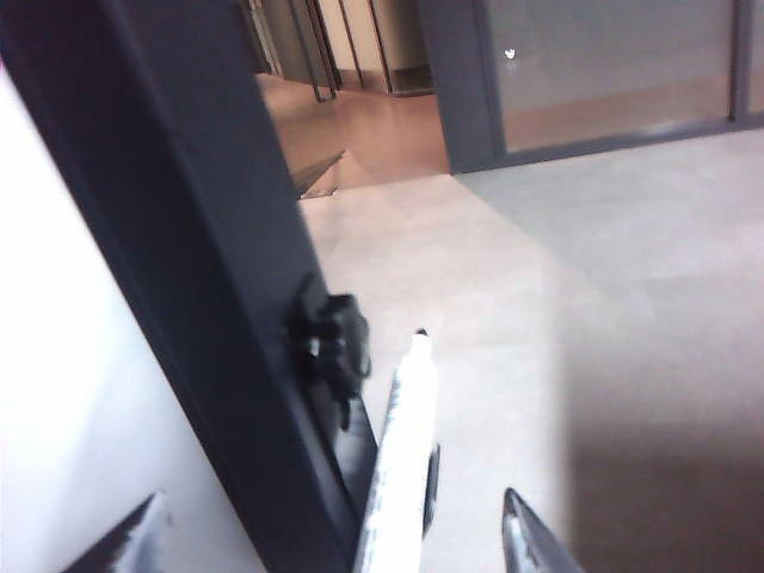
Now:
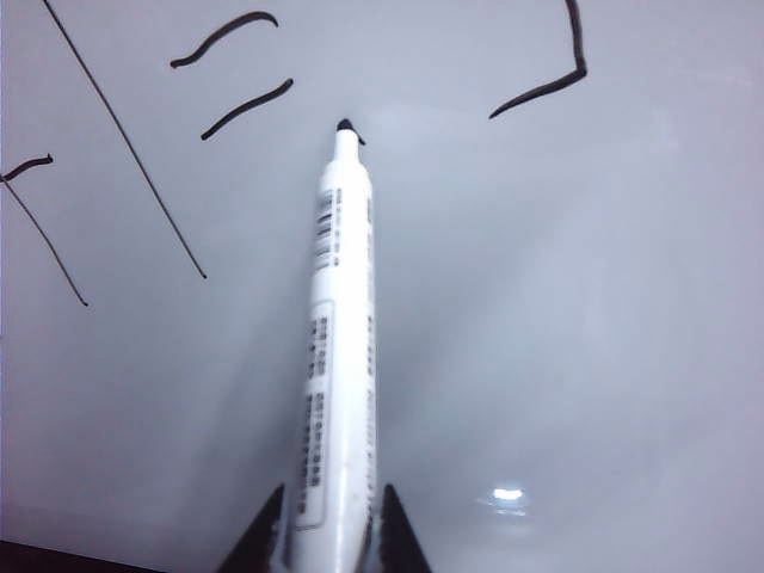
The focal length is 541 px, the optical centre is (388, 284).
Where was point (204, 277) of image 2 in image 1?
out of view
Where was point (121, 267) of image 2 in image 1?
out of view
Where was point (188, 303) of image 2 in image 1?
out of view
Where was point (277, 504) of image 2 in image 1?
on the gripper
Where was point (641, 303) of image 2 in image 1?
out of view
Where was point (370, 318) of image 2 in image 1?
out of view
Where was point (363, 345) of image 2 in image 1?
out of view
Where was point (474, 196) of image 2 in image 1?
out of view
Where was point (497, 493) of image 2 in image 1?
out of view
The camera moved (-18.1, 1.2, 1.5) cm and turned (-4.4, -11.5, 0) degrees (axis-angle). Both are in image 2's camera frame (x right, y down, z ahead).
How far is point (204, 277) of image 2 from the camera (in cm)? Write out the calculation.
Match in image 1: out of view, so can't triangulate
Estimated depth ≈ 21.6 cm
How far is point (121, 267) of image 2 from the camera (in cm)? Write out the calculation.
Match in image 1: out of view, so can't triangulate
Estimated depth ≈ 22.9 cm
